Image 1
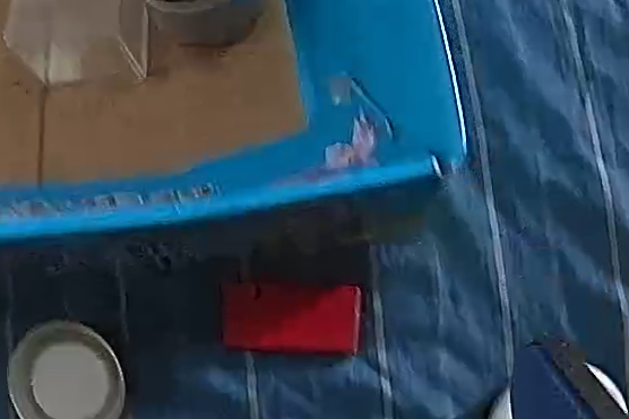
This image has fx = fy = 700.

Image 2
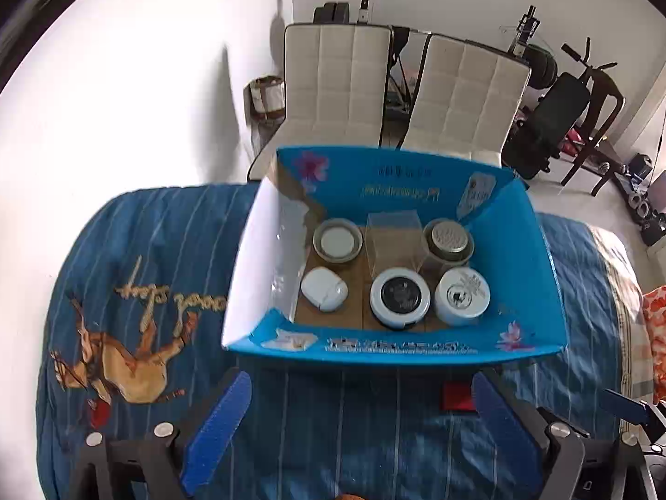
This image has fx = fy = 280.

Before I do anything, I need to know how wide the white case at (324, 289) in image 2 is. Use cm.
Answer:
Best guess: 5.8 centimeters.
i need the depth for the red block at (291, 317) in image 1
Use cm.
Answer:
The camera is 33.2 centimeters from the red block at (291, 317) in image 1.
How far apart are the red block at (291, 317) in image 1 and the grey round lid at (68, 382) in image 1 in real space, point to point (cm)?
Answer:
approx 11.4 centimeters
